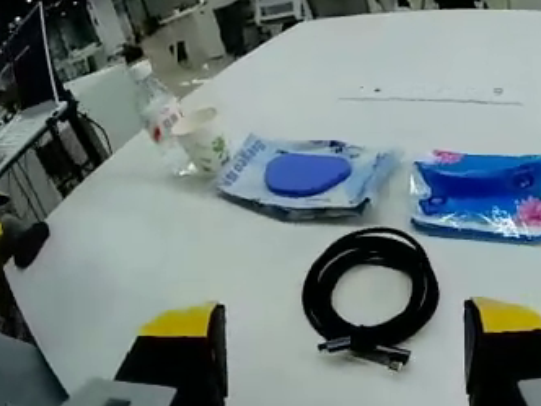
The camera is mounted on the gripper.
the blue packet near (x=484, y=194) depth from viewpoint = 265 mm
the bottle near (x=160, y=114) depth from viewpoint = 454 mm
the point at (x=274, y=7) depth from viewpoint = 2778 mm
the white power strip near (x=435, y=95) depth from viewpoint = 450 mm
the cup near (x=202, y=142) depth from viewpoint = 436 mm
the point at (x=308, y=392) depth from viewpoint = 218 mm
